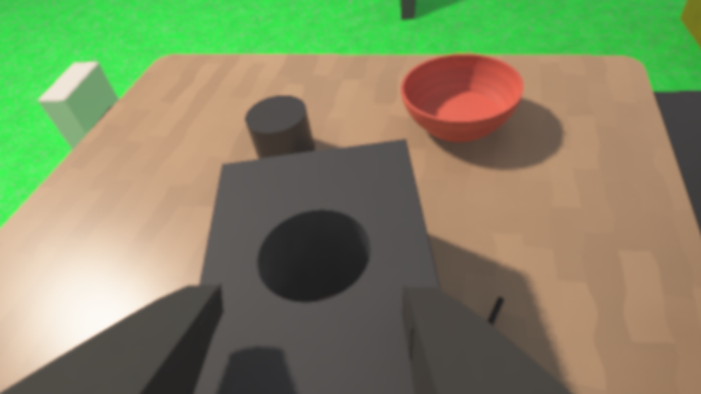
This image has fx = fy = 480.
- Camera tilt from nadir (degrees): 44 degrees
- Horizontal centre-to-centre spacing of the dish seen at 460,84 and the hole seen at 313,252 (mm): 151 millimeters
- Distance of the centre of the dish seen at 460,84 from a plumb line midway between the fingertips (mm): 171 millimeters
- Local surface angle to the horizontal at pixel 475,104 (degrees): 0 degrees
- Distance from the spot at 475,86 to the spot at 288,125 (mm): 119 millimeters
